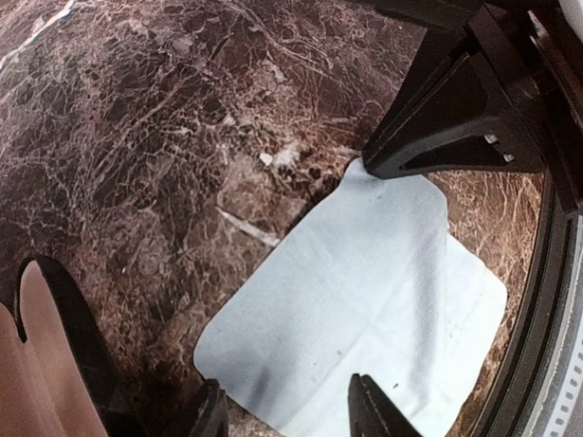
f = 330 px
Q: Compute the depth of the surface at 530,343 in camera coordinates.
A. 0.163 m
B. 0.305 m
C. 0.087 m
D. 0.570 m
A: A.
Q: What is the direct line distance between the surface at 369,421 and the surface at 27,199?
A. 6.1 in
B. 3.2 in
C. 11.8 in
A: A.
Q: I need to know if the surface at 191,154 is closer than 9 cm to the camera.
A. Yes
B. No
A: B.
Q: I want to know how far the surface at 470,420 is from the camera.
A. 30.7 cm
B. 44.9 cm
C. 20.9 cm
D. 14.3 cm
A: D.
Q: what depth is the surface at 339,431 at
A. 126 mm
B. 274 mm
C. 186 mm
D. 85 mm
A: A.
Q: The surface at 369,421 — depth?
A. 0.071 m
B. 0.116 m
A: A.
